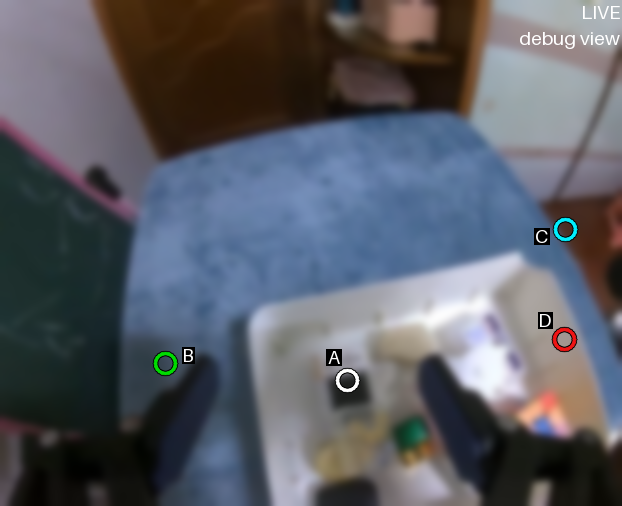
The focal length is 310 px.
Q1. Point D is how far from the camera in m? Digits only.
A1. 0.238

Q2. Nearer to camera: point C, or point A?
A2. point A

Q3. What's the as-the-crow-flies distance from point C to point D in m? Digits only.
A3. 1.418

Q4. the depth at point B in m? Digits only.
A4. 0.336

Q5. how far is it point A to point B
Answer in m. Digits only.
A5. 0.221

